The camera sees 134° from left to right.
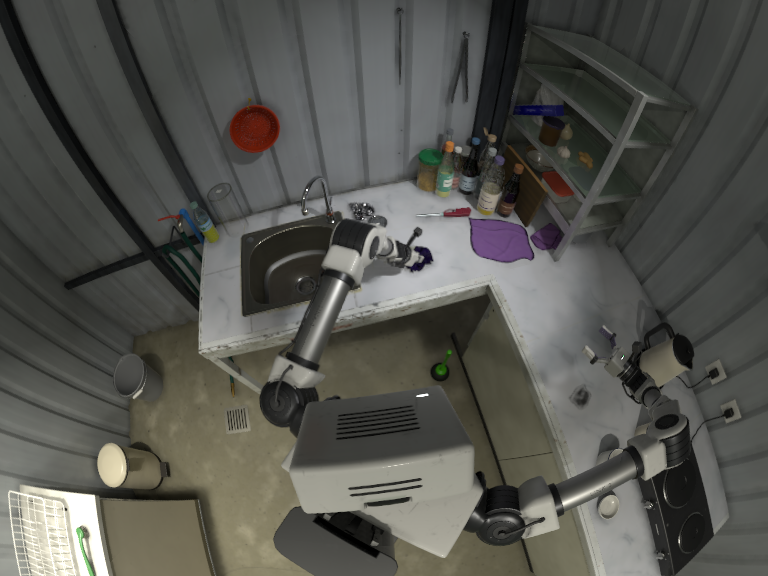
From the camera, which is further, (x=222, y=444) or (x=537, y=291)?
(x=222, y=444)

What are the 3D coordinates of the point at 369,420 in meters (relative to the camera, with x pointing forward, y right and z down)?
(0.288, -0.013, 0.123)

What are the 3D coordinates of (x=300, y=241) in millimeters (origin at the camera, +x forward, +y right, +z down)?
(1425, -373, -208)

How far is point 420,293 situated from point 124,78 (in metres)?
1.324

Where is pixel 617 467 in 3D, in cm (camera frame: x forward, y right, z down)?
(43.9, 43.6, 33.5)

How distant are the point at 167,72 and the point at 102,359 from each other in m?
1.749

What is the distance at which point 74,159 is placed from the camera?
2.612 ft

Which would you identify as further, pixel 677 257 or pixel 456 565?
pixel 456 565

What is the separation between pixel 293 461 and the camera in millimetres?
233

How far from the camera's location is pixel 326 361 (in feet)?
6.076

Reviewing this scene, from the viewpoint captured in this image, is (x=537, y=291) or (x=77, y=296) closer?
(x=537, y=291)

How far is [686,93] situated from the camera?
25.71 inches

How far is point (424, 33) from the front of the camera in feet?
2.967

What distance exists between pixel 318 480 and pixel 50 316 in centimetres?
196.8

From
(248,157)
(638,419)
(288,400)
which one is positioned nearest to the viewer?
(288,400)

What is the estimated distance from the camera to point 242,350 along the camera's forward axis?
1126 mm

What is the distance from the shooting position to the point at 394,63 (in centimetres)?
99.0

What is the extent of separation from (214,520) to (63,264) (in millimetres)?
1643

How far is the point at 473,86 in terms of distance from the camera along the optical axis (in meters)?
1.132

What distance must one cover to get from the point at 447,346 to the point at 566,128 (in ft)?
4.359

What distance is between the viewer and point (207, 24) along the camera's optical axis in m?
0.679

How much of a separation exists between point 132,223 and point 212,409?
1.147m

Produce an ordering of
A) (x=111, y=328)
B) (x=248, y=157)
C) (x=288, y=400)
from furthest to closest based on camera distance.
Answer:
(x=111, y=328)
(x=248, y=157)
(x=288, y=400)
